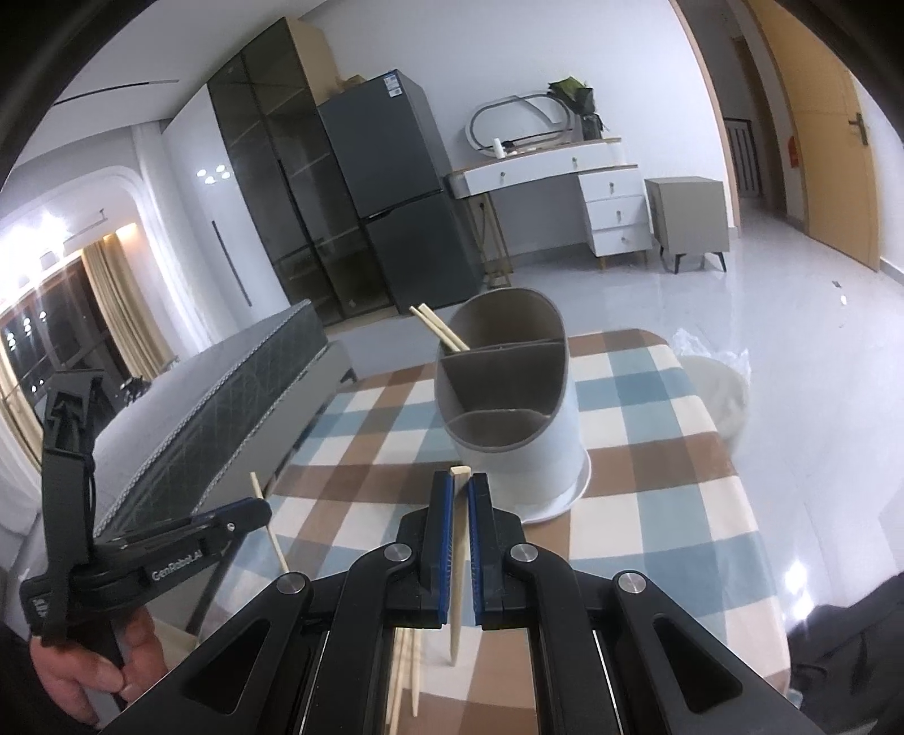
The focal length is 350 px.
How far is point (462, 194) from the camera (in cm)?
158.5
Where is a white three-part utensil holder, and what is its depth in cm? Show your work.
Position in the image: (508, 397)
Edge pixels: (487, 291), (530, 523)
Span in pixels = √((530 − 487)² + (523 − 291)²) = 236 px
Real span ≈ 20.1 cm
Depth = focal length × real span / span in pixels = 350 × 20.1 / 236 = 29.8 cm
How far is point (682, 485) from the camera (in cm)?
26.4
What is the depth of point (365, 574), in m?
0.071
